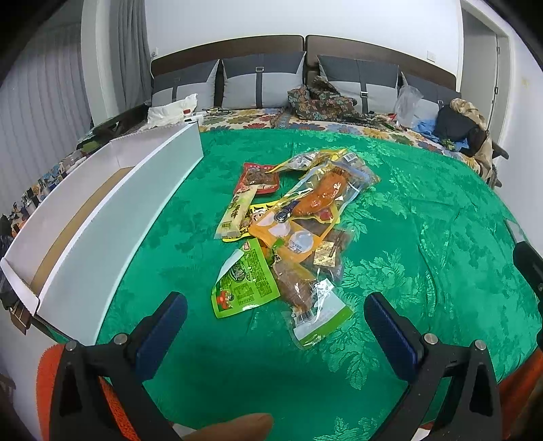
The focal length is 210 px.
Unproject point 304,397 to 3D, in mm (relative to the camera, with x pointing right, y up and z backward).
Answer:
(28, -151, -146)

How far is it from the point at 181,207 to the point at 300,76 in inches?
50.19

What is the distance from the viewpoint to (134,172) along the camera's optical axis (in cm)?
25.0

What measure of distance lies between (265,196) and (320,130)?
25.96 inches

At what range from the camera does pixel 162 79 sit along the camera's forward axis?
112.6 centimetres

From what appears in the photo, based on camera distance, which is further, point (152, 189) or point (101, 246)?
point (152, 189)

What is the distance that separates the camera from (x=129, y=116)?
120.0 centimetres

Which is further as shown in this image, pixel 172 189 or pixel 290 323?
pixel 172 189

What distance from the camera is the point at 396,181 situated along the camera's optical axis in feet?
1.28

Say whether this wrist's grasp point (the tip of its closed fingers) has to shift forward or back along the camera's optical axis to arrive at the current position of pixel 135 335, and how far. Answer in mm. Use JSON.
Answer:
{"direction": "back", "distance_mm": 68}

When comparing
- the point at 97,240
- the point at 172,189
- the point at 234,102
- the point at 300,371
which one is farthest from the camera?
the point at 234,102

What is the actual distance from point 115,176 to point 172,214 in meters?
0.35

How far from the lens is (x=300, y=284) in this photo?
0.700 ft

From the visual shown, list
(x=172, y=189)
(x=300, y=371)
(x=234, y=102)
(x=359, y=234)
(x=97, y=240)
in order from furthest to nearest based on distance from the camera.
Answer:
(x=234, y=102), (x=172, y=189), (x=359, y=234), (x=97, y=240), (x=300, y=371)

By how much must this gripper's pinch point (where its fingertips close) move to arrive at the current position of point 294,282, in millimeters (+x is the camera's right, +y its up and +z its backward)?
(21, -17, -83)

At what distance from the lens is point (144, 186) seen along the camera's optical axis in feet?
0.92

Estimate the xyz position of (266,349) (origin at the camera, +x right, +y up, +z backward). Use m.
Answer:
(-0.008, -0.115, -0.182)

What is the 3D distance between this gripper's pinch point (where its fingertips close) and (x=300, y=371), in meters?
0.11

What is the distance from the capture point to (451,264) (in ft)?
0.77

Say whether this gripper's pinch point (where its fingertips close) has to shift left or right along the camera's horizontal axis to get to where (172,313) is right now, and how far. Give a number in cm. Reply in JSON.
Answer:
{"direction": "left", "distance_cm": 5.0}

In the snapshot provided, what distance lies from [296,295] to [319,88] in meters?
1.37

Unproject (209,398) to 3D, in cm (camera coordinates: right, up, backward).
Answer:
(-6.1, -15.7, -14.4)

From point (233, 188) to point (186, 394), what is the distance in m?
0.33

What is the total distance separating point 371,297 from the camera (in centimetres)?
10.0

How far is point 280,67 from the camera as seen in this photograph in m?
1.03

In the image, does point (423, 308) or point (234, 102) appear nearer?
point (423, 308)

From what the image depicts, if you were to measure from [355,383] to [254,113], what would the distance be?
1274 mm
